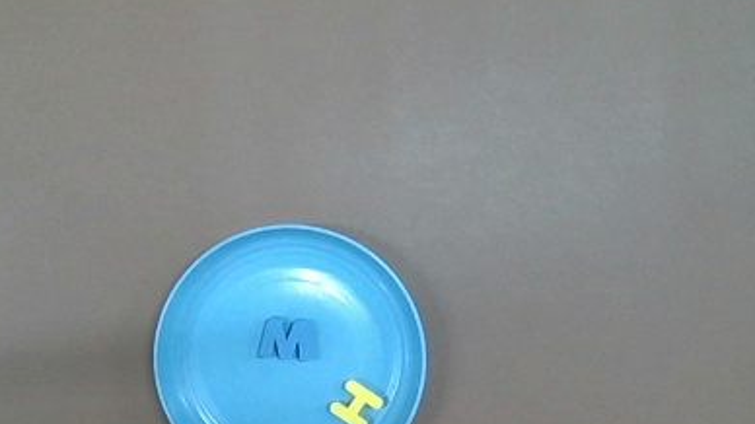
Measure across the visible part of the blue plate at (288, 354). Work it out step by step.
Actual size ~ 19.7 cm
Edge pixels: (154, 359), (425, 359)
Apparent size = 425 - 154 = 271 px
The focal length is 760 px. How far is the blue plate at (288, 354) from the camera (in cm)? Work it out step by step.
Depth = focal length * actual size / apparent size = 760 * 19.7 / 271 = 55.2 cm
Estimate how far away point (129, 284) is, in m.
0.566
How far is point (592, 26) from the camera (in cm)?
53.6
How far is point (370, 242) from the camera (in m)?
0.557
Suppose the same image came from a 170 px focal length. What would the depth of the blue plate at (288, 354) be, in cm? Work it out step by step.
Depth = focal length * actual size / apparent size = 170 * 19.7 / 271 = 12.4 cm
